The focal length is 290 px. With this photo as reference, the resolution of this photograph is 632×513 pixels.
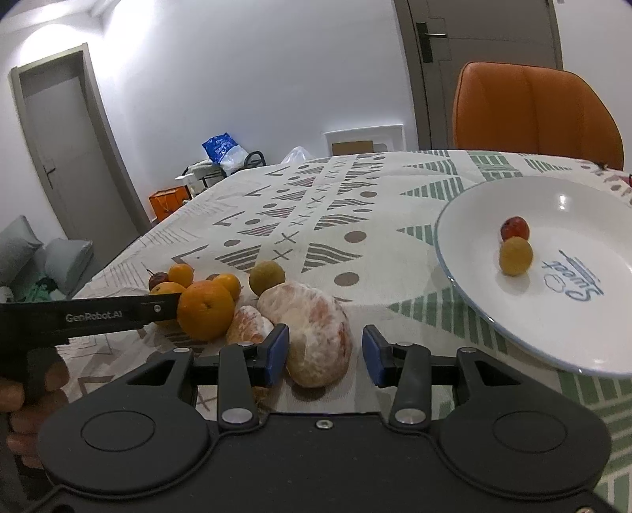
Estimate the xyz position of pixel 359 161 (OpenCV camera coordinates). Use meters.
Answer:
(0.055, -0.154, 0.439)

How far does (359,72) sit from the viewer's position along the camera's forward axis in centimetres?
135.6

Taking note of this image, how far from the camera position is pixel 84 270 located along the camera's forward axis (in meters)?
1.134

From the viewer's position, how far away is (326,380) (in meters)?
0.138

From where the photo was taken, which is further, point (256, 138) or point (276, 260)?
point (256, 138)

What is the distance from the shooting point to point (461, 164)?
1.110 feet

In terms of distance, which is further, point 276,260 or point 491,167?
point 491,167

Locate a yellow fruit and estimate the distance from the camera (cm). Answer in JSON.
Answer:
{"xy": [516, 255], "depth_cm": 16.5}

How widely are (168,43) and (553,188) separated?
7.890 feet

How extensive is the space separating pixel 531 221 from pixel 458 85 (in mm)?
489

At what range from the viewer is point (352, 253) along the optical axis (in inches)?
9.37

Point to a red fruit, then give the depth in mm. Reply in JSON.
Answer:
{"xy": [514, 228], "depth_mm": 182}

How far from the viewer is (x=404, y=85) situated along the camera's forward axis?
52.25 inches

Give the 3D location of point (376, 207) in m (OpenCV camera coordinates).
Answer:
(0.051, -0.052, 0.285)

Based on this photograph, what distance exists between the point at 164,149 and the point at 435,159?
2389 millimetres

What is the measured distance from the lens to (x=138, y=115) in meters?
1.947

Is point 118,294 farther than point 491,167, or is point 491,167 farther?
point 491,167

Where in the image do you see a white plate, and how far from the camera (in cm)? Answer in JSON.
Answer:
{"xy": [573, 316], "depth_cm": 13.2}

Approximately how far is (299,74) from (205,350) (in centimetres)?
170.8

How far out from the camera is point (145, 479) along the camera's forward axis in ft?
0.107
